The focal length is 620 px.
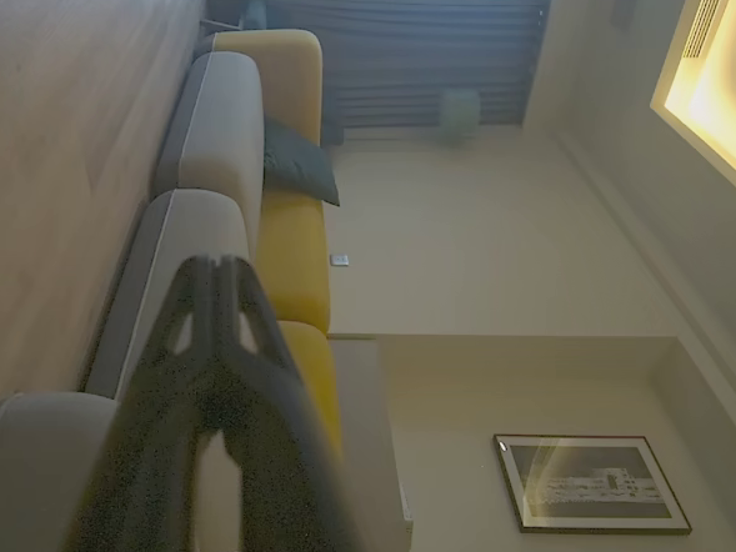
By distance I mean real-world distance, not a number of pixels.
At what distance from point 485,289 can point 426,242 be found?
40.1 cm

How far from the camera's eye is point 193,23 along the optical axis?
112.21 inches

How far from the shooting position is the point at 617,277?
3.200m

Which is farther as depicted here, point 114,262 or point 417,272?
point 417,272

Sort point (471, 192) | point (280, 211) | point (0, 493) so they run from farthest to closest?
point (471, 192) → point (280, 211) → point (0, 493)

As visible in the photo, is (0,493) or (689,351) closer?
(0,493)

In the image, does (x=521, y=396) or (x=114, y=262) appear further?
(x=521, y=396)

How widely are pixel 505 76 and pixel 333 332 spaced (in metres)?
2.269

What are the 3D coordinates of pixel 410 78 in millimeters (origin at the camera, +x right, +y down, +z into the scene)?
(271, -1284, 3986)

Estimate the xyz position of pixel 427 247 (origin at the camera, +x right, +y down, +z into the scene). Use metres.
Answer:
(0.286, -0.148, 3.235)

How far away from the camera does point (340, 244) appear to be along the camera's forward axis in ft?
10.503

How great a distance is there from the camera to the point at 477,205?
3.547m

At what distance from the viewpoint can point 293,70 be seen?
2.990 m

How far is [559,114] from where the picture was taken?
4283 millimetres

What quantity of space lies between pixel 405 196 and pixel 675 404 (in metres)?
1.572

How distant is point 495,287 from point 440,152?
1260mm

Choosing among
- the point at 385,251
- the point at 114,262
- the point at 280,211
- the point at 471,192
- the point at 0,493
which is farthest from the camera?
the point at 471,192

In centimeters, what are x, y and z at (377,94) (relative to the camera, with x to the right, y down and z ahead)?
(6.4, -119.7, 402.4)

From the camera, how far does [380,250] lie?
3192 mm

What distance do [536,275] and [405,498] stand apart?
1.232 m

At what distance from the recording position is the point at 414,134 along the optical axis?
4.143 m

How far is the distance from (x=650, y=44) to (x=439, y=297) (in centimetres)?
192.1

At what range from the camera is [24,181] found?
1022mm
